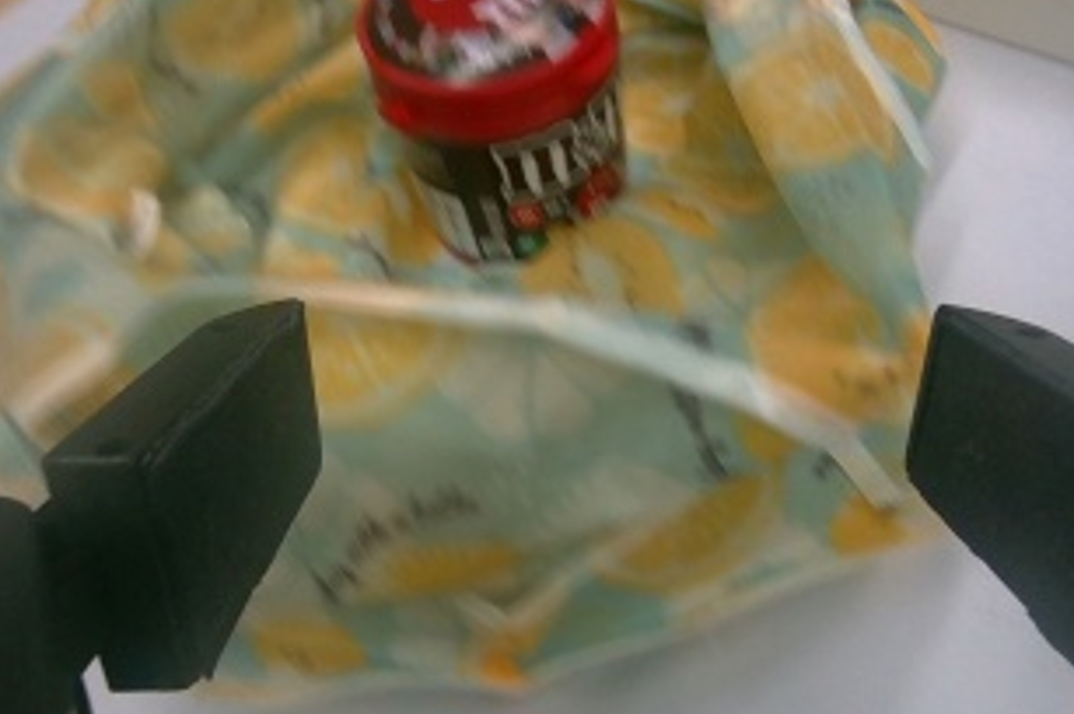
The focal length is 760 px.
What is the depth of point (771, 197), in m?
0.227
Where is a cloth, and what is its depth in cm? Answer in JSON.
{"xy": [617, 407], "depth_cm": 14.9}
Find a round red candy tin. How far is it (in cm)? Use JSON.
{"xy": [488, 26], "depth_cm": 17.8}
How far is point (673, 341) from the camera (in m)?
0.141
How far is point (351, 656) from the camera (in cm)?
16.5
